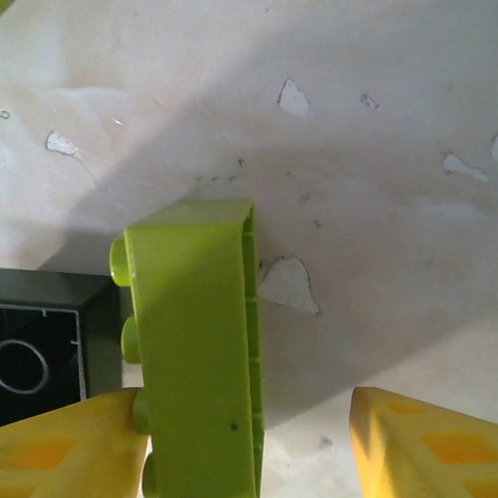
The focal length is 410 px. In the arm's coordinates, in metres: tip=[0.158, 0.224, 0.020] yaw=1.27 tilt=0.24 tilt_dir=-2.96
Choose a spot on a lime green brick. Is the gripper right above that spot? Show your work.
Lime green brick: pixel (196, 342)
Spot straight below the gripper: (249, 407)
Offset right in the image ≈ -0.008 m
Offset up in the image ≈ 0.025 m
Image right, in the arm's axes = (cos(yaw), sin(yaw)) = (cos(1.27), sin(1.27)) = (0.296, 0.955)
Image up, in the arm's axes = (-sin(yaw), cos(yaw)) = (-0.955, 0.296)
Move = offset right × image right + offset up × image up = -0.008 × (0.296, 0.955) + 0.025 × (-0.955, 0.296) = (-0.026, 0.000) m
New position = tip + move = (0.158, 0.224) + (-0.026, 0.000) = (0.132, 0.224) m
Distance to move = √((-0.026)² + 0.000²) = 0.026 m
Lined up (within 0.02 m)? 0.026 ≥ 0.02, so no
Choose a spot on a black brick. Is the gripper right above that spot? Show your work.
Black brick: pixel (15, 363)
Spot straight below the gripper: (249, 407)
Offset right in the image ≈ -0.050 m
Offset up in the image ≈ 0.013 m
Image right, in the arm's axes = (cos(yaw), sin(yaw)) = (cos(1.27), sin(1.27)) = (0.296, 0.955)
Image up, in the arm's axes = (-sin(yaw), cos(yaw)) = (-0.955, 0.296)
Move = offset right × image right + offset up × image up = -0.050 × (0.296, 0.955) + 0.013 × (-0.955, 0.296) = (-0.027, -0.044) m
New position = tip + move = (0.158, 0.224) + (-0.027, -0.044) = (0.131, 0.180) m
Distance to move = √((-0.027)² + (-0.044)²) = 0.052 m
Lined up (within 0.02 m)? 0.052 ≥ 0.02, so no
